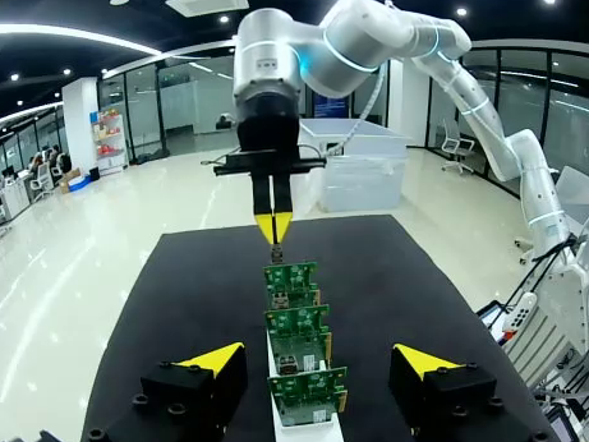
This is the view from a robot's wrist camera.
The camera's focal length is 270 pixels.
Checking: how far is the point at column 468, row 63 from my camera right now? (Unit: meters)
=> 3.438 m
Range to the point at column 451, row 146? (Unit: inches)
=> 161.4 in
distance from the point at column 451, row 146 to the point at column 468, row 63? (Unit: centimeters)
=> 167.1 cm
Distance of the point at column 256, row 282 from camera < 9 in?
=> No
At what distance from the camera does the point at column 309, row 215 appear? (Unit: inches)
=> 99.0 in
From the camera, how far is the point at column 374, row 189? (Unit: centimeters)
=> 244.4 cm
